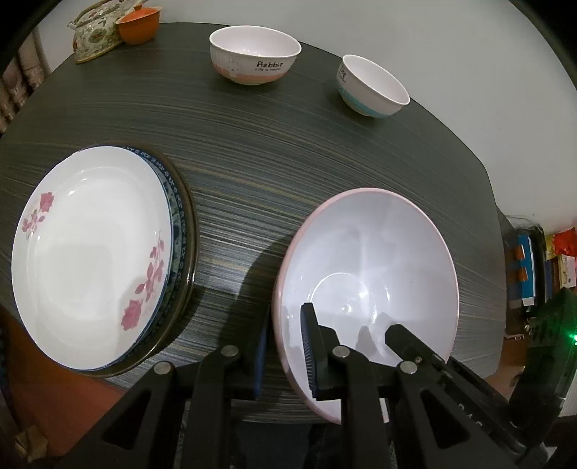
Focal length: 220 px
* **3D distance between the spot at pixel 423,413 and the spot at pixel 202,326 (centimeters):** 15
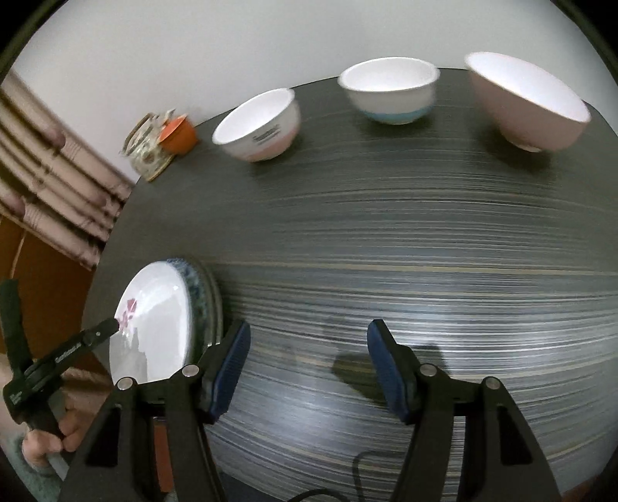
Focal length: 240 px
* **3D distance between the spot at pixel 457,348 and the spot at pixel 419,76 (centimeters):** 29
